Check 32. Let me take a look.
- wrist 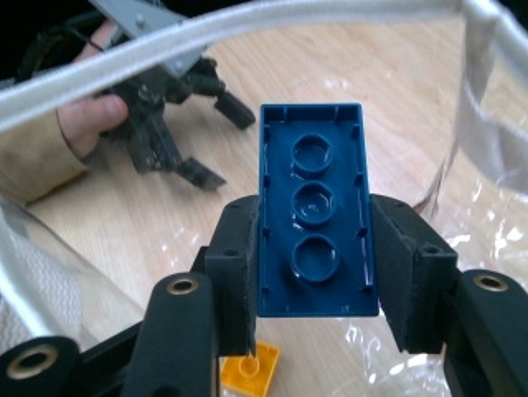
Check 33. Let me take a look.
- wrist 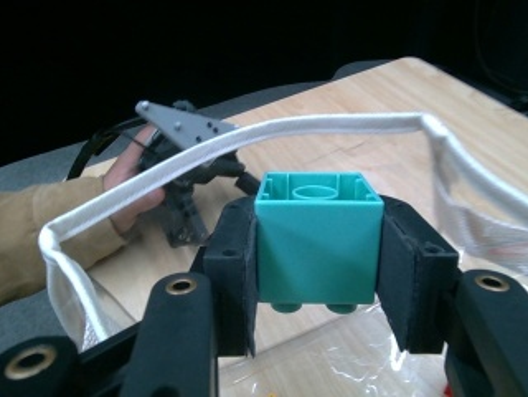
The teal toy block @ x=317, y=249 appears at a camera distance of 9.1 cm.
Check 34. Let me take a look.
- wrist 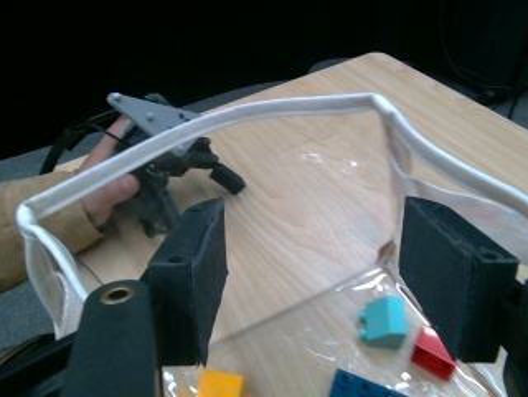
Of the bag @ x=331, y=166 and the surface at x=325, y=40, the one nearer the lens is the bag @ x=331, y=166.
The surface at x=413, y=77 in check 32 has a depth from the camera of 40.1 cm.
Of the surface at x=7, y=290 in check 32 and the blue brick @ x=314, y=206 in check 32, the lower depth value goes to the surface at x=7, y=290 in check 32.
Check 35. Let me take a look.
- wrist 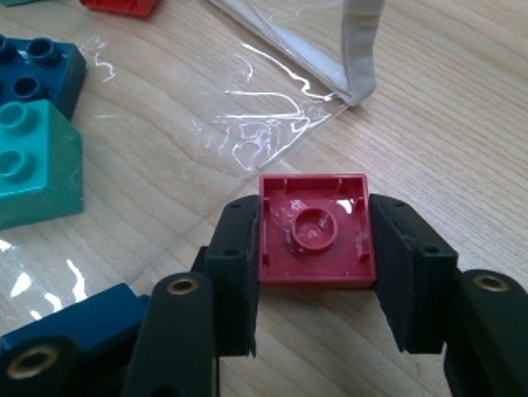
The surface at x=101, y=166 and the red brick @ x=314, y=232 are 8.0 cm apart.
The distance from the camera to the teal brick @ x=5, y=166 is 10.4 cm.
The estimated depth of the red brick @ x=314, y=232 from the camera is 9.0 cm.
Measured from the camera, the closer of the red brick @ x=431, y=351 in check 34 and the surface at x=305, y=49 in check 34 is the red brick @ x=431, y=351 in check 34.
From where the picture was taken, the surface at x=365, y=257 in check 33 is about 9.1 cm away.
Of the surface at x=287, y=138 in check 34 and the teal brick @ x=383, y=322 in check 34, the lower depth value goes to the teal brick @ x=383, y=322 in check 34.
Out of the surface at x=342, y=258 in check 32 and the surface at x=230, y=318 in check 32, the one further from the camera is the surface at x=342, y=258 in check 32.
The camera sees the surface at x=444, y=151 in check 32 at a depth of 33.9 cm.
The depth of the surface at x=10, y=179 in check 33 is 136.2 cm.
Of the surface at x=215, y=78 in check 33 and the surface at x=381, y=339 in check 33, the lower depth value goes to the surface at x=381, y=339 in check 33.
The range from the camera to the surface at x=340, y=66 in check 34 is 60.7 cm.
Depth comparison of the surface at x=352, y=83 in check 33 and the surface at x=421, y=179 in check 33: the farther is the surface at x=352, y=83 in check 33.
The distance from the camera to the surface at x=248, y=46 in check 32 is 44.5 cm.
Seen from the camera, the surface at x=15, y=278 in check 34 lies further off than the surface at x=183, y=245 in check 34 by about 27.3 cm.
